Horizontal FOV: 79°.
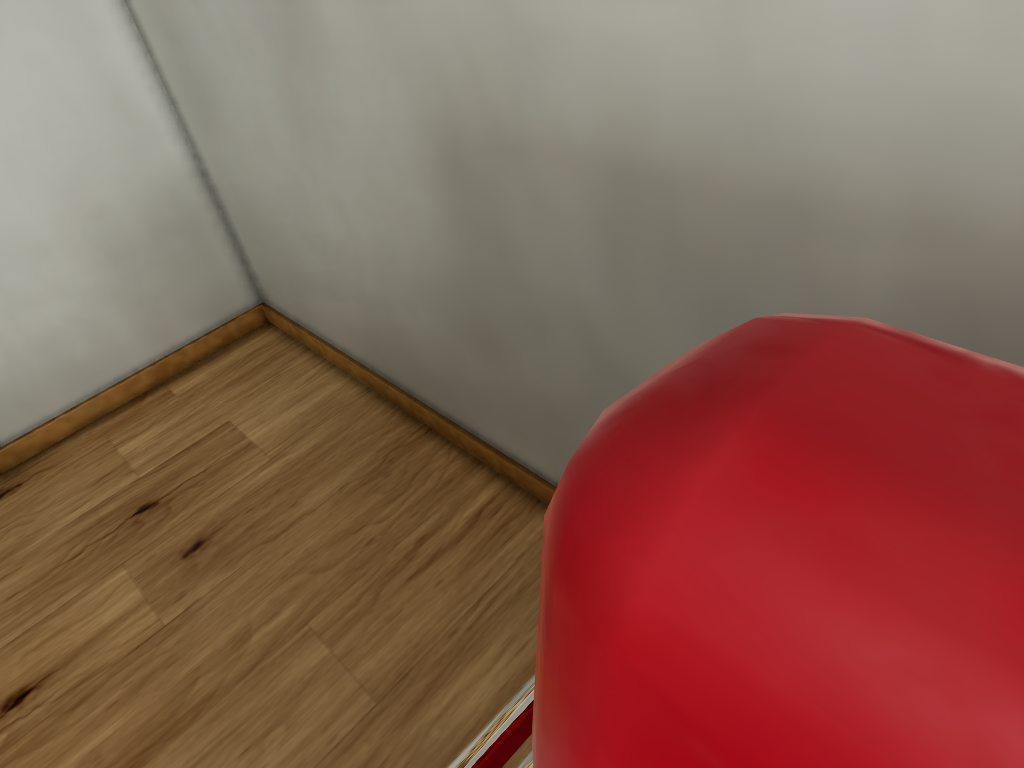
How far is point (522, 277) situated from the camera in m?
0.829

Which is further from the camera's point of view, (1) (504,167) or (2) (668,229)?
(1) (504,167)

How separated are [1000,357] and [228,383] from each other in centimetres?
149.0

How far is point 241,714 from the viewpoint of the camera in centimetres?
92.1

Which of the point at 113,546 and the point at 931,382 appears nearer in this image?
the point at 931,382

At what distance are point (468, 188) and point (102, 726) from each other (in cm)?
95.2

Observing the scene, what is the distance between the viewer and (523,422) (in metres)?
1.051

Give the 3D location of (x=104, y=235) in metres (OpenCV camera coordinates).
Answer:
(-0.879, -0.320, 1.349)

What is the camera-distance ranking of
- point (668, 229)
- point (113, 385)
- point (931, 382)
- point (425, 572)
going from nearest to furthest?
point (931, 382), point (668, 229), point (425, 572), point (113, 385)

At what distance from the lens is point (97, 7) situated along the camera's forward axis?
119.1cm

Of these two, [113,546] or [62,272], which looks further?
[62,272]

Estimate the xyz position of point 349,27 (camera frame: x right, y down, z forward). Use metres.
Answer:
(-0.205, -0.449, 0.787)

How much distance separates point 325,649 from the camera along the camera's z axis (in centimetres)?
98.1

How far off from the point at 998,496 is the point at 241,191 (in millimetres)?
1471

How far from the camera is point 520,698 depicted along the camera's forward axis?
0.349 metres

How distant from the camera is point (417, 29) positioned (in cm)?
70.6

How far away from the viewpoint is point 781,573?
0.395 ft

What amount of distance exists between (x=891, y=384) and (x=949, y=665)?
68mm

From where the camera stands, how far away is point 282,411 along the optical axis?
1419 mm

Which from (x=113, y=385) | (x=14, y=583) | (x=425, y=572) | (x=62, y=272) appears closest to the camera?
(x=425, y=572)

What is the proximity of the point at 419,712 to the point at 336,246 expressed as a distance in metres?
0.804

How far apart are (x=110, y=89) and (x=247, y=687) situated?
1169 mm

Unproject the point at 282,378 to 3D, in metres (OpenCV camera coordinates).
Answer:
(-0.554, -0.013, 1.510)
